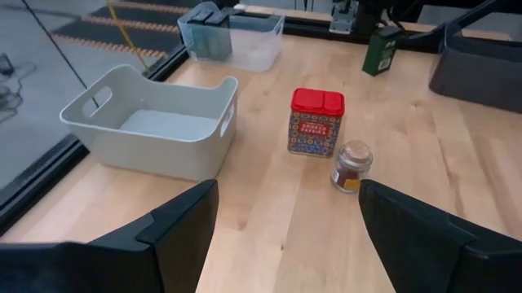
1. Compute the offset of the round jar from the fingertips (where they meet when closed) in the camera frame, x right, y up, z backward, in cm.
[9.1, 0.7, -18.5]
